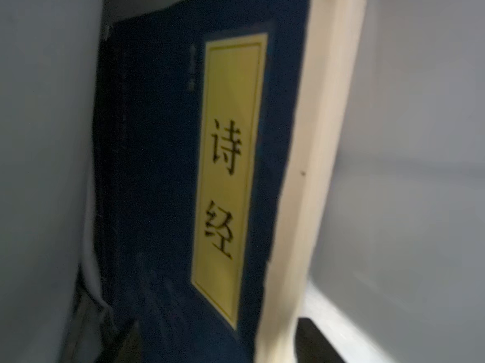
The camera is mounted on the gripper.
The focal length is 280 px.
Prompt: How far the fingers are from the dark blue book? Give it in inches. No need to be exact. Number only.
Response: 3

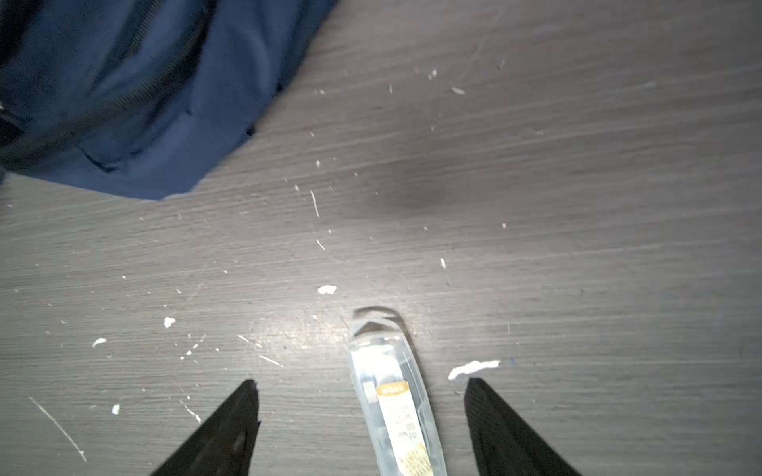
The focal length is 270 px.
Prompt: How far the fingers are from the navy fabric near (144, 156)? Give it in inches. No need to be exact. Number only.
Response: 6

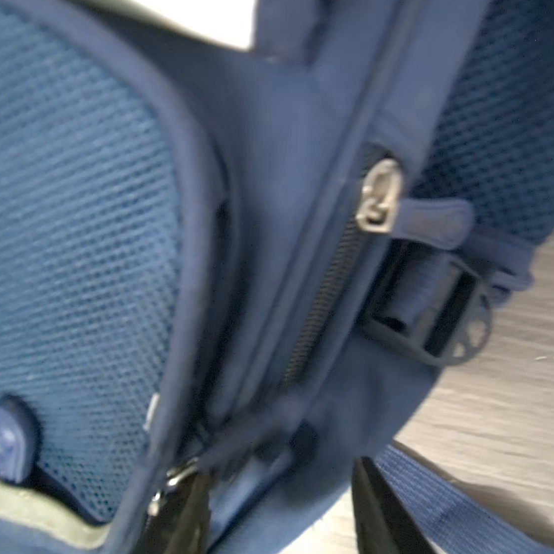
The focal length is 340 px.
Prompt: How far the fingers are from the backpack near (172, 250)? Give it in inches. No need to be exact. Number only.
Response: 3

